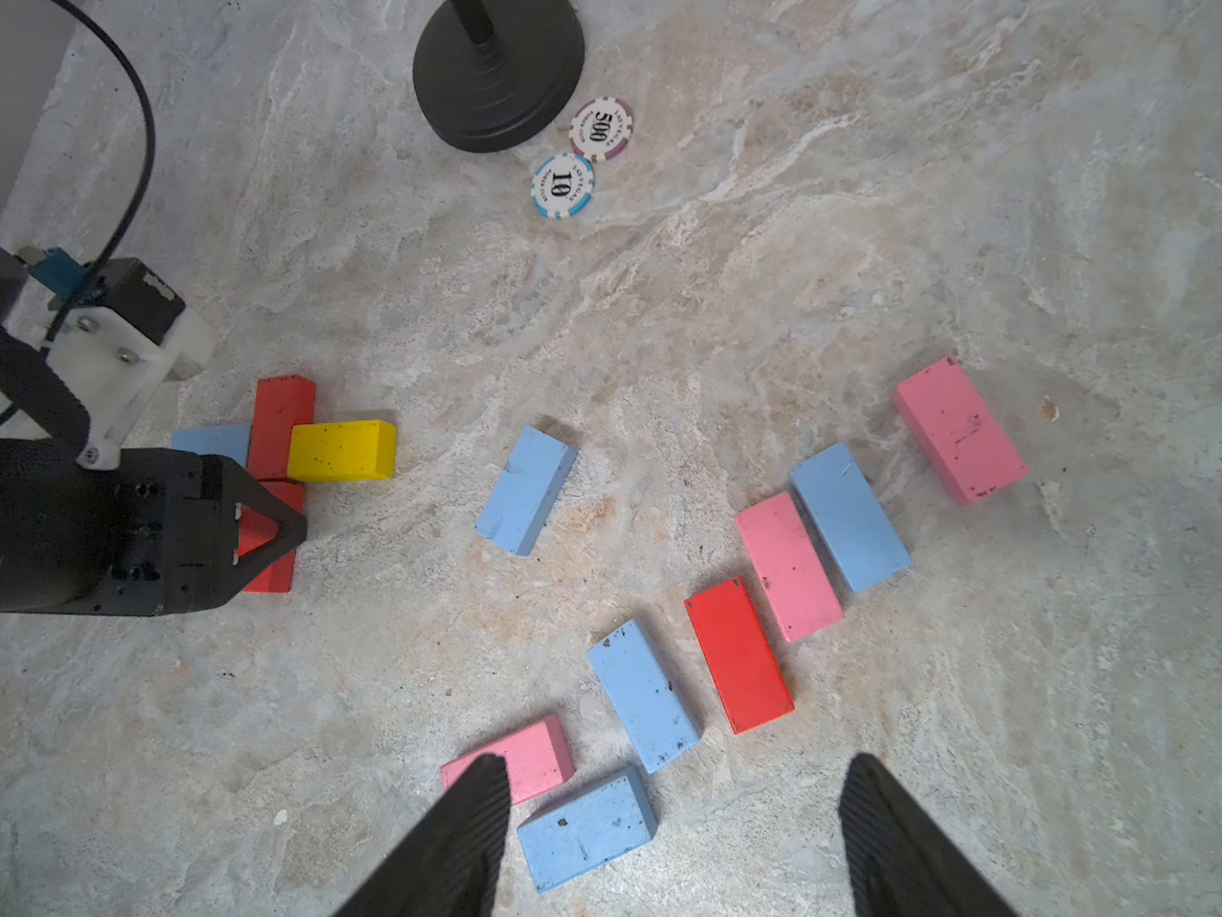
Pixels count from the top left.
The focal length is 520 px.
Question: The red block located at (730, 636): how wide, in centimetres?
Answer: about 2.9cm

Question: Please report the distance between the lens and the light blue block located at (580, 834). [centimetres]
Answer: about 24.3cm

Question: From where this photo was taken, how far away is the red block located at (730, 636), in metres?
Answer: about 0.244m

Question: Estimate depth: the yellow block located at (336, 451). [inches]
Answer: about 12.1in

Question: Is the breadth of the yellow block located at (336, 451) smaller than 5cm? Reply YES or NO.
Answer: YES

